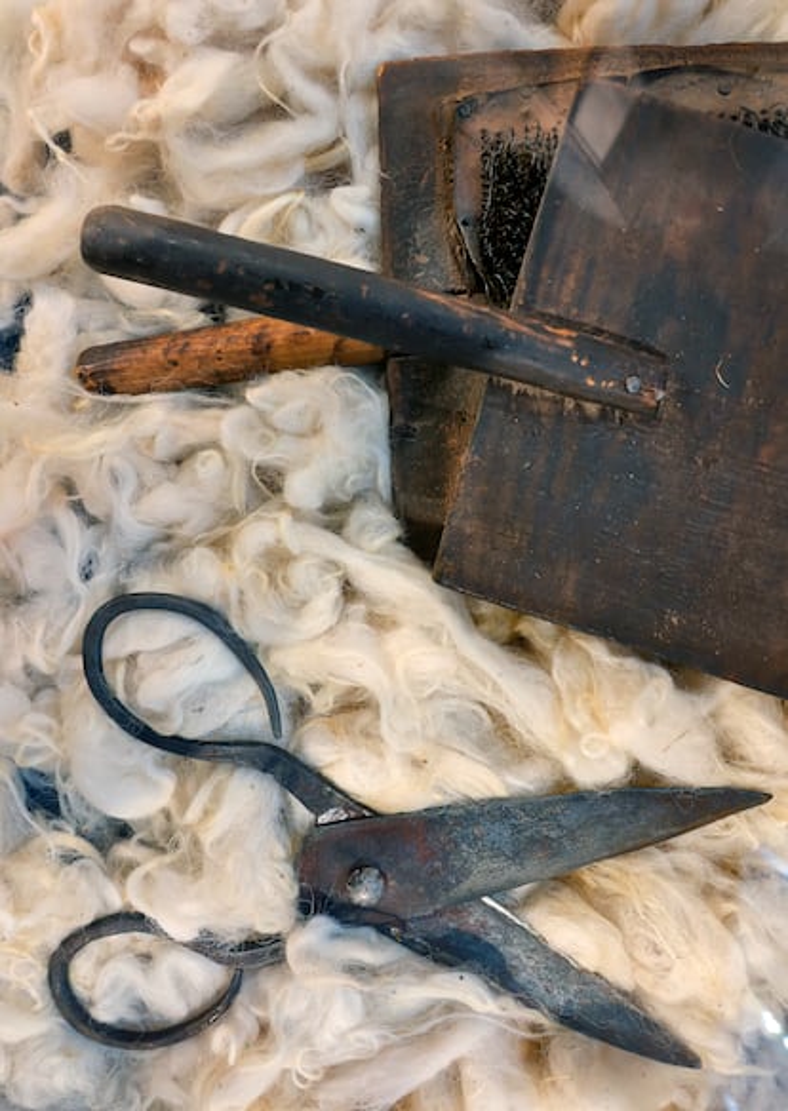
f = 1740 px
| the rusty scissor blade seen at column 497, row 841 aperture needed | 3 cm. |
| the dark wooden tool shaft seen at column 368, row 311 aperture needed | 2 cm. |
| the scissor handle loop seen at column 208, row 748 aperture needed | 5 cm. |
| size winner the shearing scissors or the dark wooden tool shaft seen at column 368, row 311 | The shearing scissors. |
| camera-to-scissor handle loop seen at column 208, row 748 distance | 65 cm. |
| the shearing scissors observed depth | 64 cm. |
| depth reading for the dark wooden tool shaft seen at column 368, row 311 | 57 cm. |
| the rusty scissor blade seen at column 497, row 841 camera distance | 64 cm. |
